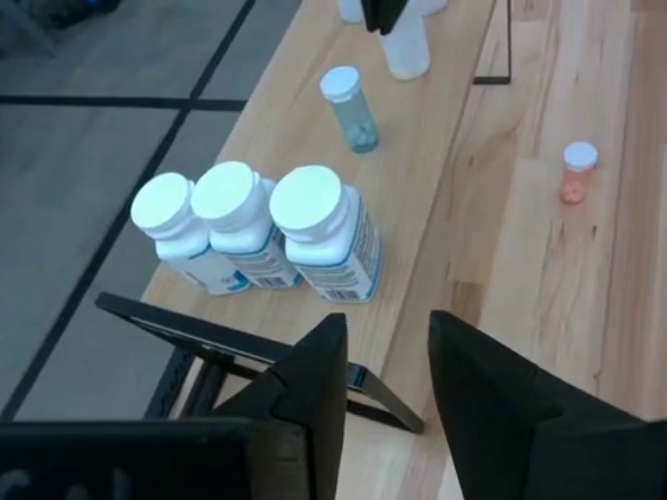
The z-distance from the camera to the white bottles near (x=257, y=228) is 25.3 centimetres.
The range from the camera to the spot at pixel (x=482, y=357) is 7.7 centimetres.
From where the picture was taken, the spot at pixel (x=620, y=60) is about 48.6 centimetres away.
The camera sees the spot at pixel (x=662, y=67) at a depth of 46.4 centimetres.
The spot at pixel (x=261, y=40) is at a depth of 207.0 centimetres.
